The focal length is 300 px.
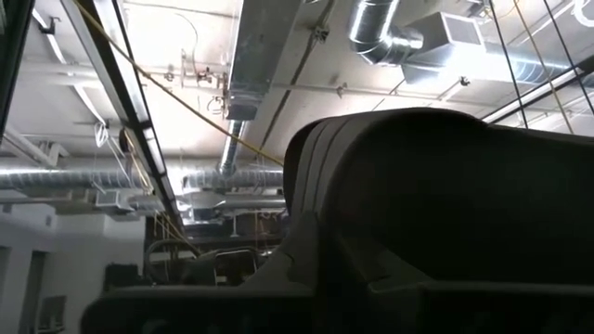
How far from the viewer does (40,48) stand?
2.50 metres

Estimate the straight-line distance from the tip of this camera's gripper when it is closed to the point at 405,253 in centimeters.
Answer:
4.8

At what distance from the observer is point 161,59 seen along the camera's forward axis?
2.70 metres

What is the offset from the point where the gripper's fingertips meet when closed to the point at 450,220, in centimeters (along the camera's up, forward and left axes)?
(-0.6, 3.0, -6.2)

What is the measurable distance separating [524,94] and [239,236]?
4417 millimetres

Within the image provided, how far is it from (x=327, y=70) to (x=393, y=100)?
101.4cm

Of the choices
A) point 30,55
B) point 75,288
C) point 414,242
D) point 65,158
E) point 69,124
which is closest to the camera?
point 414,242

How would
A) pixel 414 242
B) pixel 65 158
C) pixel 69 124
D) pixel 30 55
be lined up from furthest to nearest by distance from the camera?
pixel 65 158 > pixel 69 124 > pixel 30 55 > pixel 414 242

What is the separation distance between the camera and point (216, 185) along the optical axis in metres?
4.44

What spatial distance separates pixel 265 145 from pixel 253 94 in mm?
1485

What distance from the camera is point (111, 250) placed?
493.8 cm

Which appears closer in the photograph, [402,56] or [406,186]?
[406,186]

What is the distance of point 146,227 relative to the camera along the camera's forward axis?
519.2 centimetres

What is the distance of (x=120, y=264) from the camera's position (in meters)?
4.90

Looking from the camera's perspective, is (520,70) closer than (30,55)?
No

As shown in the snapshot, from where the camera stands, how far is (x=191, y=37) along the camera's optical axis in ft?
8.32

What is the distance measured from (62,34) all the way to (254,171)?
2585 mm

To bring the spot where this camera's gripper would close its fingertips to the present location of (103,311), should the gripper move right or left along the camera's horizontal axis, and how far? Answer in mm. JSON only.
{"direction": "left", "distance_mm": 33}

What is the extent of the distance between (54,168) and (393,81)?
4260 mm

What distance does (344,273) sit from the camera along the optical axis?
0.250 feet

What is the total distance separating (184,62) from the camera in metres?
2.76

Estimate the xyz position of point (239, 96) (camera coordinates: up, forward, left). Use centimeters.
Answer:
(65.9, 277.5, 50.4)

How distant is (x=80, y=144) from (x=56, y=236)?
2129 millimetres

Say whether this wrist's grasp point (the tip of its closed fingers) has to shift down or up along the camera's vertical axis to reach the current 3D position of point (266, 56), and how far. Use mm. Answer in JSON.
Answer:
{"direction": "up", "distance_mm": 889}

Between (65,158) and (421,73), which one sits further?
(65,158)

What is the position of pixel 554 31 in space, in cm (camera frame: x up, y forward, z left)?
(127.3, 275.7, -241.6)

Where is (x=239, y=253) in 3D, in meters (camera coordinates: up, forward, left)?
(-0.081, 0.283, 0.051)
